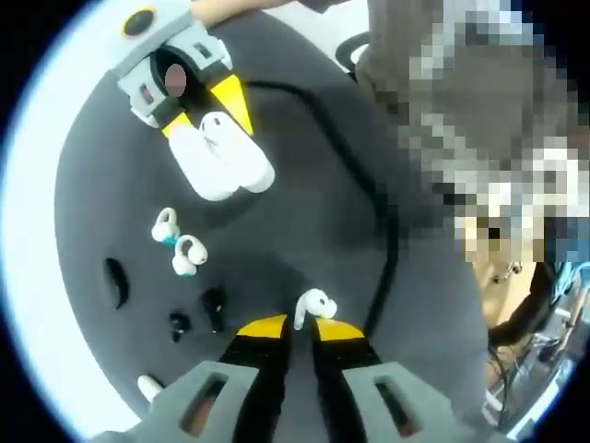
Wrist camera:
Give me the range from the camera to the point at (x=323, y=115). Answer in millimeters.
119 millimeters
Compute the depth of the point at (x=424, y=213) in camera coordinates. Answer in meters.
0.112 meters
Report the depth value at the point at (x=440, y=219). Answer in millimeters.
111 millimeters
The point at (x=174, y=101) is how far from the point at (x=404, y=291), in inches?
8.0 inches
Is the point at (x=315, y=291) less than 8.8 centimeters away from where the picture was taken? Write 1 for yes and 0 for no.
0
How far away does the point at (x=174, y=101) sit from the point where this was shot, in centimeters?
9.2 centimeters
